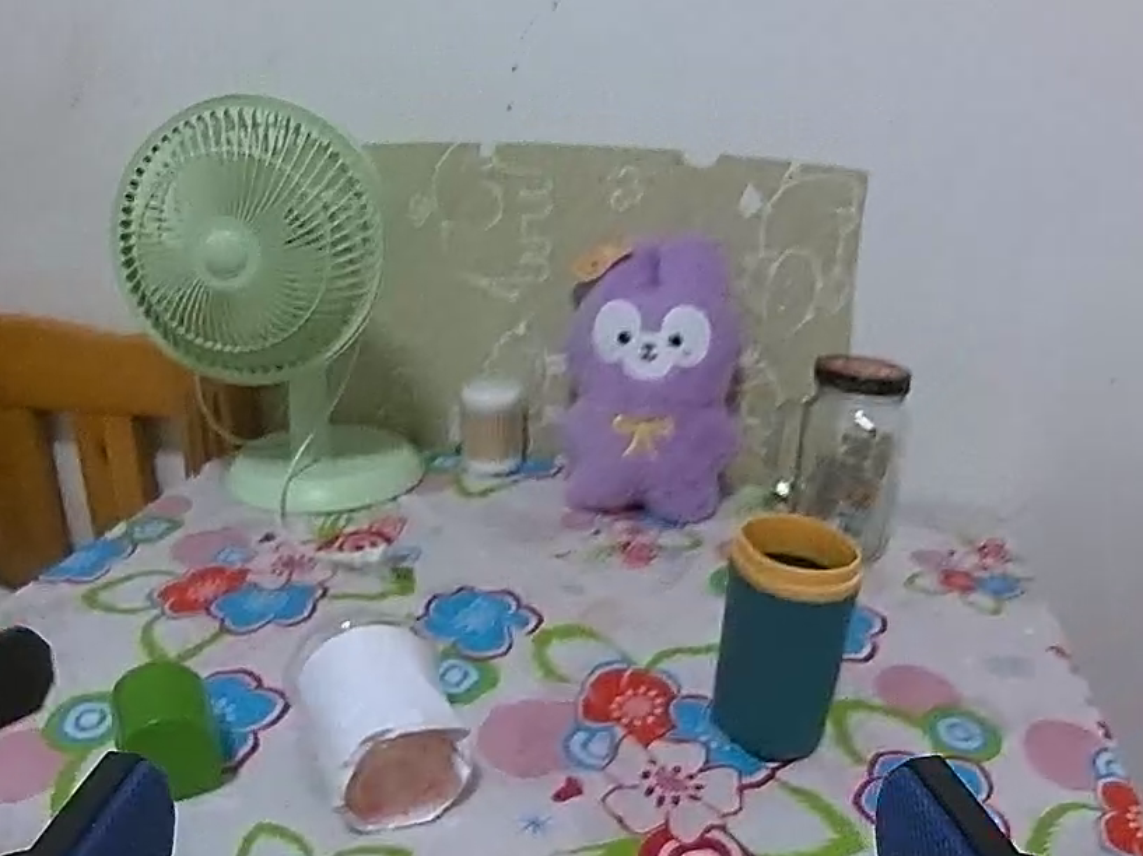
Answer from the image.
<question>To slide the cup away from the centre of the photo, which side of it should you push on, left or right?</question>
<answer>left</answer>
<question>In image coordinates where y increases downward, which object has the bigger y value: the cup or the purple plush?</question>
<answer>the cup</answer>
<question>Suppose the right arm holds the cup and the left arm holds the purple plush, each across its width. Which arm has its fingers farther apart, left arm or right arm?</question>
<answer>left arm</answer>
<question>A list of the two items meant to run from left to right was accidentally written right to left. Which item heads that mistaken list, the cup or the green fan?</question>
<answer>the cup</answer>
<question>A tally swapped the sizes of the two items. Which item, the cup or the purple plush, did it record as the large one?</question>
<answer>the cup</answer>
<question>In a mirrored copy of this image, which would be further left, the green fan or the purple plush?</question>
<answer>the purple plush</answer>
